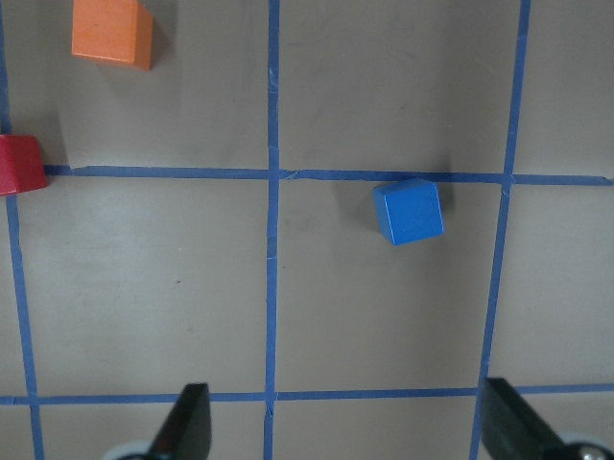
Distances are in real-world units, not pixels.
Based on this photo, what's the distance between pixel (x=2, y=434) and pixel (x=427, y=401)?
About 0.458 m

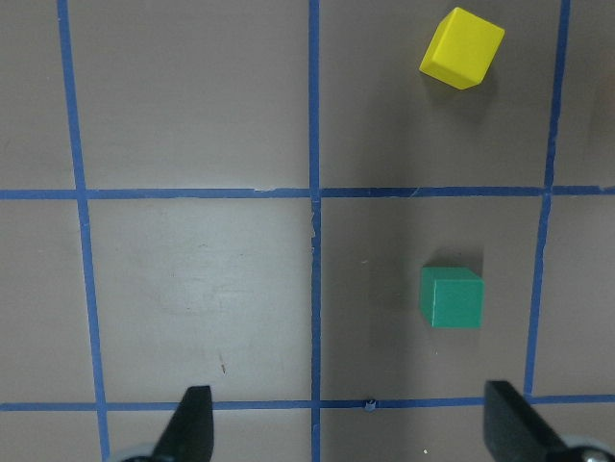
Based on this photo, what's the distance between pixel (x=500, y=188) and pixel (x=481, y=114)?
About 0.078 m

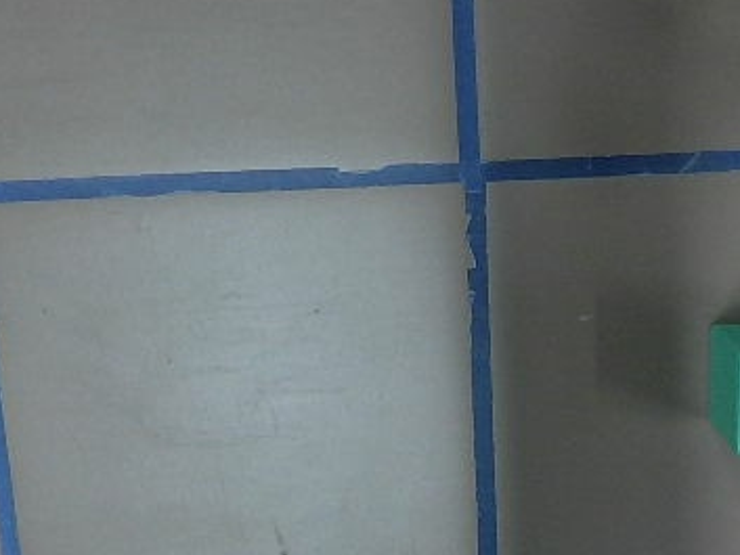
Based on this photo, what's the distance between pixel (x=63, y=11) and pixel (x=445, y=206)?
About 0.194 m

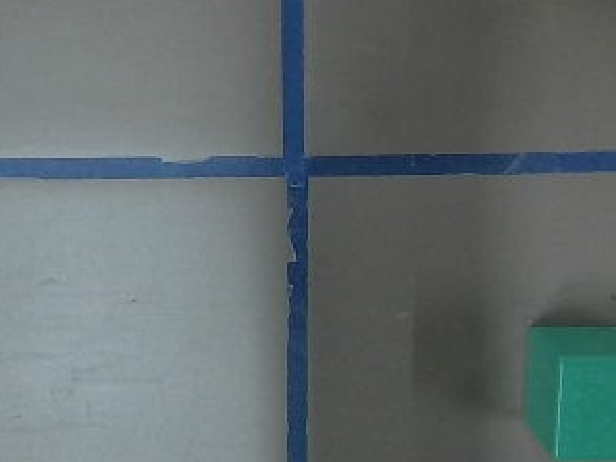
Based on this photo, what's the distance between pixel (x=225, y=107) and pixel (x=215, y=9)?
About 0.045 m

